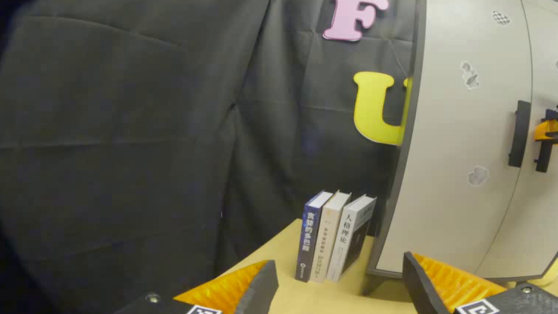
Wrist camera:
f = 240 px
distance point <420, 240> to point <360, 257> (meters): 0.341
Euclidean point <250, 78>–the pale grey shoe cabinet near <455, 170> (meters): 0.905
